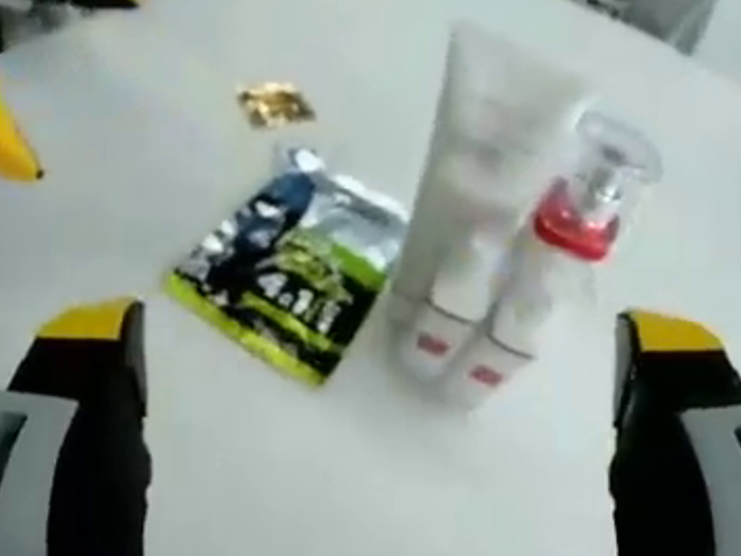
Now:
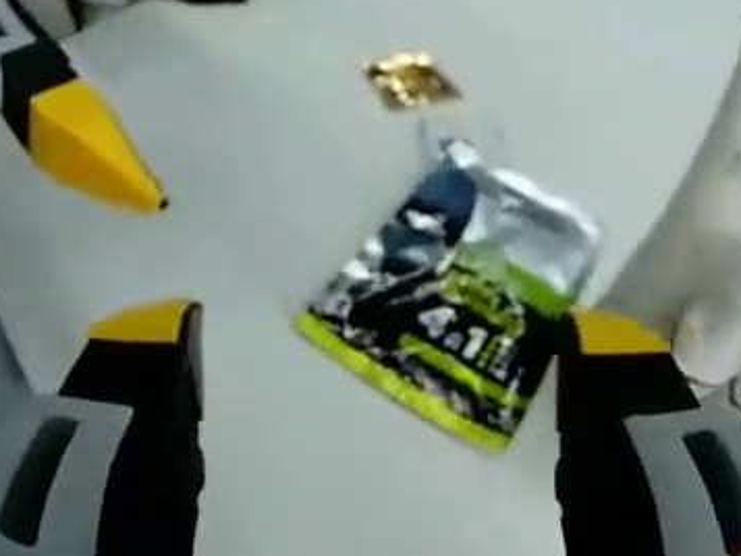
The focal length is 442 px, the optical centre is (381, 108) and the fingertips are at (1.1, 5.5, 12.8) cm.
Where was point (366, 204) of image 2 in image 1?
[224, 196]
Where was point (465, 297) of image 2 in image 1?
[297, 267]
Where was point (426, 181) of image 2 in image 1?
[275, 181]
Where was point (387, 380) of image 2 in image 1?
[231, 327]
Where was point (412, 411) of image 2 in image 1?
[249, 351]
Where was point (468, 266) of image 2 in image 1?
[301, 245]
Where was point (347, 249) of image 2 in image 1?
[206, 228]
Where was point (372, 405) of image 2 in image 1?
[219, 345]
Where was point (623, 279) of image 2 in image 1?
[407, 246]
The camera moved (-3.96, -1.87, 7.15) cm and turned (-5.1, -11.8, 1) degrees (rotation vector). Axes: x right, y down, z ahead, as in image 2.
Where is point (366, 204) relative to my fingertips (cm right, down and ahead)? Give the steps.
Same point in image 1: (224, 196)
Lens distortion: too large to triangulate
Depth ≈ 26.0 cm
Right of the camera = (x - centre x) * depth / focal length = (366 - 381) * 26.0 / 442 = -0.9 cm
Down from the camera = (y - centre y) * depth / focal length = (204 - 108) * 26.0 / 442 = 5.6 cm
From the fingertips = (right, down, depth) - fingertips = (-0.9, 5.6, 26.0) - (1.1, 5.5, 12.8) = (-2.0, 0.1, 13.2) cm
Between the fingers? no
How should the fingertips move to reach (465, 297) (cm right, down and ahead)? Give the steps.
Same point in image 1: (297, 267)
Lens distortion: large, but it mostly cancels out here
With the camera's turn undone = (297, 267) rotated by (5.1, 11.8, -1) degrees = (392, 222)
Parallax in y = 222 - 297 = -75 px
Pixels from centre = 222 - 108 = 114 px
Depth = (focal length * move down - pixels from centre * move ahead) / parallax = (442 * (-1.87) - 114 * 7.15) / (-75) = (-826.54 - 815.1) / (-75) = -1641.64 / (-75) = 21.9 cm
Right of the camera ≈ 4.5 cm
Down from the camera ≈ 10.1 cm
From the fingertips = (right, down, depth) - fingertips = (4.5, 10.1, 21.9) - (1.1, 5.5, 12.8) = (3.4, 4.6, 9.1) cm
Between the fingers? no
